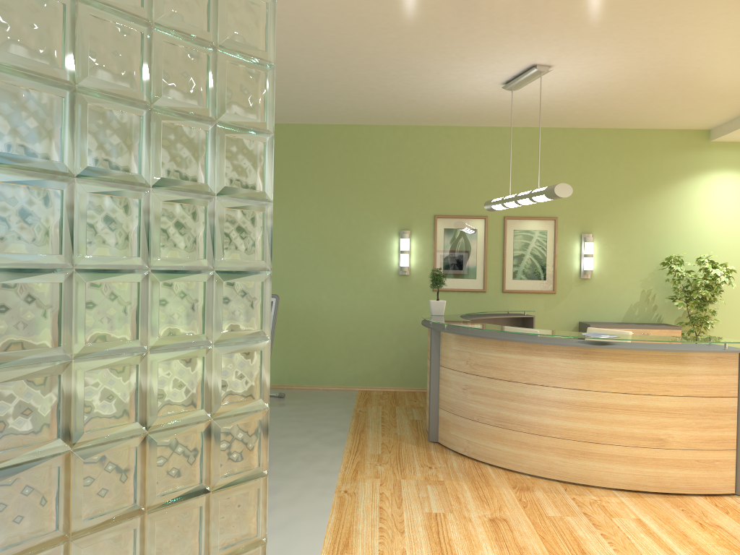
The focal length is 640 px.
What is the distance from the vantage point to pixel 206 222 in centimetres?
170

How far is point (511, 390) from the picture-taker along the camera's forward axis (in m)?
5.15

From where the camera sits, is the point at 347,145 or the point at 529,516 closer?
the point at 529,516

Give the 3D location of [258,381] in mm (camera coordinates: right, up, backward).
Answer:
(-323, -300, -1851)

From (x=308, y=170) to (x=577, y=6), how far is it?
4.54 m

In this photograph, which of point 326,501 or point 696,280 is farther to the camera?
point 696,280

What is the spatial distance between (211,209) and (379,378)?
6.94m

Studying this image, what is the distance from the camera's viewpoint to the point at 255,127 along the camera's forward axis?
1.82 m

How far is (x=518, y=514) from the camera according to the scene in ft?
13.9

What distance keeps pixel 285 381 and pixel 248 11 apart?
7.07 meters

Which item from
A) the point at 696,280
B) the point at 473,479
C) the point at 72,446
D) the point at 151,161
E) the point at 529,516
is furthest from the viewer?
the point at 696,280

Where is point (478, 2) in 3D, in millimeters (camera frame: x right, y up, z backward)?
(761, 1936, -4513)

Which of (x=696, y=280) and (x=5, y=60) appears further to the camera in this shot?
(x=696, y=280)

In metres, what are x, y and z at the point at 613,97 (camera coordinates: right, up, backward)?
(2.62, 1.93, -6.89)

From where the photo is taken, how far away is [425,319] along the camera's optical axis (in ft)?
20.4

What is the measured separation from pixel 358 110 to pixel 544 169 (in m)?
2.59

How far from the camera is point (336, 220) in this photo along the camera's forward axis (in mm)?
8439

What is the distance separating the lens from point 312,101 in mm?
7296

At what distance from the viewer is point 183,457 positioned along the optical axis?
1668 mm

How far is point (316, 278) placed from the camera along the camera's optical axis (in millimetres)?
8463

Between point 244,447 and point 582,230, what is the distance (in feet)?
24.1

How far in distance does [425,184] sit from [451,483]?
14.9 ft

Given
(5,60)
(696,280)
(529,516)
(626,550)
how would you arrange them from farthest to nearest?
(696,280) → (529,516) → (626,550) → (5,60)
